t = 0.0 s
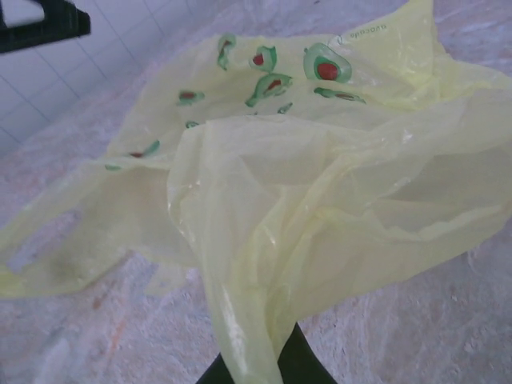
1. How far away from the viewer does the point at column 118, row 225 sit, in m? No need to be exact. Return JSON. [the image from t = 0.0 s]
{"result_m": 0.33}
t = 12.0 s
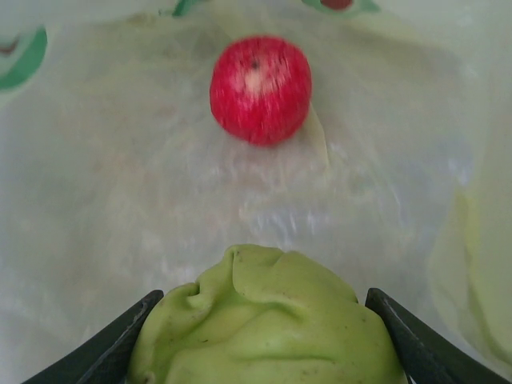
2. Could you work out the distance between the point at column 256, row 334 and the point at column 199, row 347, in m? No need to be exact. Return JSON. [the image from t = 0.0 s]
{"result_m": 0.19}
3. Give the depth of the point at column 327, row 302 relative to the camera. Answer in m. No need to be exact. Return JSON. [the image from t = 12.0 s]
{"result_m": 0.08}
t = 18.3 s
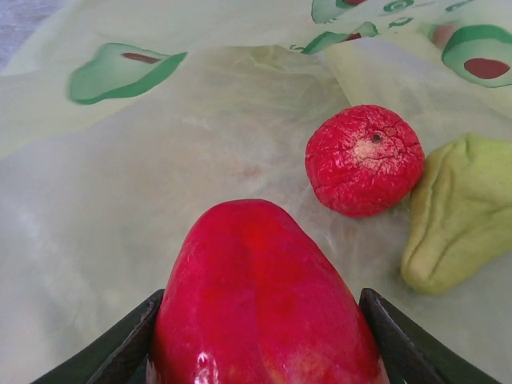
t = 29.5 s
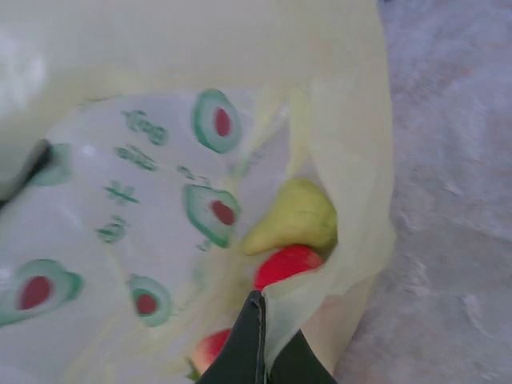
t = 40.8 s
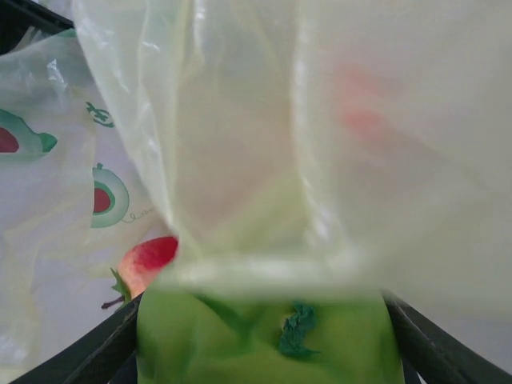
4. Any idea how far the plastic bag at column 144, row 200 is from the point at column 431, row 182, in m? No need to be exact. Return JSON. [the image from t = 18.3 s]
{"result_m": 0.18}
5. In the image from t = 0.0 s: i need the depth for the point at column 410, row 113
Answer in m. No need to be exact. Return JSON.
{"result_m": 0.26}
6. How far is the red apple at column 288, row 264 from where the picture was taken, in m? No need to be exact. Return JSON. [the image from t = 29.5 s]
{"result_m": 0.25}
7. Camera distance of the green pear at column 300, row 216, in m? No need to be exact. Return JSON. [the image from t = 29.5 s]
{"result_m": 0.27}
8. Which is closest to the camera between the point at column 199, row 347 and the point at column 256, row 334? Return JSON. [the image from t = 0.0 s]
{"result": "point at column 256, row 334"}
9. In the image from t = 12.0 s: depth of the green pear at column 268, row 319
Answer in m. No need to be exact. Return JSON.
{"result_m": 0.08}
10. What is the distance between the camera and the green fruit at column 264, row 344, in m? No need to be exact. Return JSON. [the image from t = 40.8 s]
{"result_m": 0.06}
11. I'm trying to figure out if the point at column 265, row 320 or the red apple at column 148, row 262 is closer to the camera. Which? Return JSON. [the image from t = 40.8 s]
{"result": "point at column 265, row 320"}
